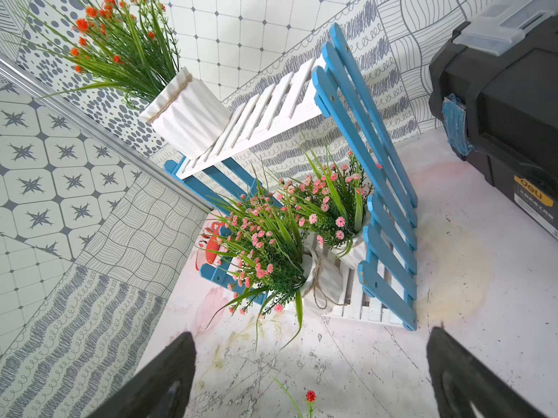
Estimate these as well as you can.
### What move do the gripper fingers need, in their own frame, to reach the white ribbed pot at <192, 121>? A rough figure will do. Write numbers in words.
Left by fifteen centimetres, up by four centimetres and forward by twenty-six centimetres

